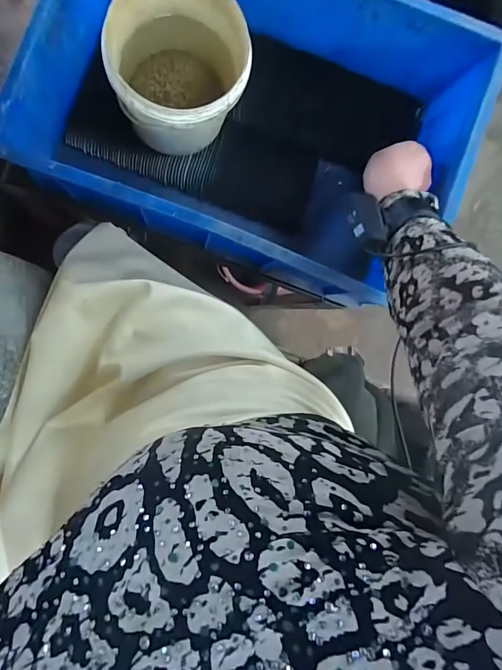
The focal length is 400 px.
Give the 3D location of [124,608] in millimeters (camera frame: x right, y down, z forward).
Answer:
(-52, 109, 165)

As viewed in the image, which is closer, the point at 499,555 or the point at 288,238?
the point at 499,555

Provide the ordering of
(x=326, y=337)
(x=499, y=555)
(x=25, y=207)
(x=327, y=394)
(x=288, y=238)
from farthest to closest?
(x=326, y=337)
(x=25, y=207)
(x=288, y=238)
(x=327, y=394)
(x=499, y=555)

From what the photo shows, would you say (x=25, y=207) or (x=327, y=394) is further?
(x=25, y=207)

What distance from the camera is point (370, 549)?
162 millimetres

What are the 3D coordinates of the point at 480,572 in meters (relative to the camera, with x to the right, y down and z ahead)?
(0.069, 0.072, 0.135)

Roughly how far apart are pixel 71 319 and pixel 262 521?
0.379m

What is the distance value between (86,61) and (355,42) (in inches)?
14.63

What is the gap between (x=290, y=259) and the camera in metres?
0.458

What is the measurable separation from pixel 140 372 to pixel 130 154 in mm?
336

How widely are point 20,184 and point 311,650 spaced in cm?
103.7

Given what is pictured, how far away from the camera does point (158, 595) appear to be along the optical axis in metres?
0.163

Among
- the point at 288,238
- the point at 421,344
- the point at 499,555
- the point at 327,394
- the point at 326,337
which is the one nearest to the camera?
the point at 499,555

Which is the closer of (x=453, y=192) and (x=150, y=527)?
(x=150, y=527)

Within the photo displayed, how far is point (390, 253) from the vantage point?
1.286 feet

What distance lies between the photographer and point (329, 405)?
40.9 centimetres

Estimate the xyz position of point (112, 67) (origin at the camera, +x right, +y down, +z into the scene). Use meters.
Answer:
(-0.154, -0.298, 0.410)

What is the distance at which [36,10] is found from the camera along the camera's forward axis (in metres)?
0.393

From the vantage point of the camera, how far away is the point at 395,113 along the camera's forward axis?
1.862 ft

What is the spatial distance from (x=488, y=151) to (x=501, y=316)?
1.446 meters

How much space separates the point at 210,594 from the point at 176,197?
51.4 centimetres

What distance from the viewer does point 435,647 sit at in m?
0.128

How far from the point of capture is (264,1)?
50.7 centimetres
